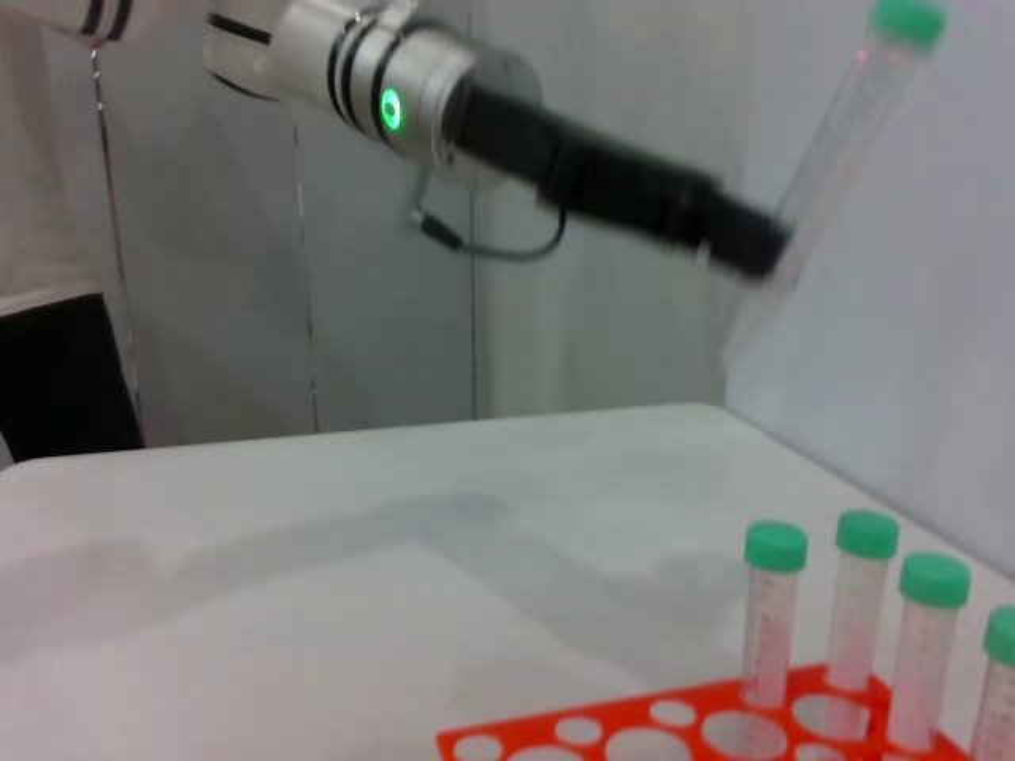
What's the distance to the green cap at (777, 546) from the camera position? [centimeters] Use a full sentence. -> Measured from the camera, the green cap at (777, 546) is 36.4 centimeters away.
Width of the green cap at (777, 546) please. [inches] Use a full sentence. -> Side to side, the width of the green cap at (777, 546) is about 0.9 inches.
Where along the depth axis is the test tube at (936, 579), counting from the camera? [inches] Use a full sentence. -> The test tube at (936, 579) sits 13.5 inches from the camera.
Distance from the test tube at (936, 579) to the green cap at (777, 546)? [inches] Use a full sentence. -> The segment joining the green cap at (777, 546) and the test tube at (936, 579) has a length of 2.2 inches.
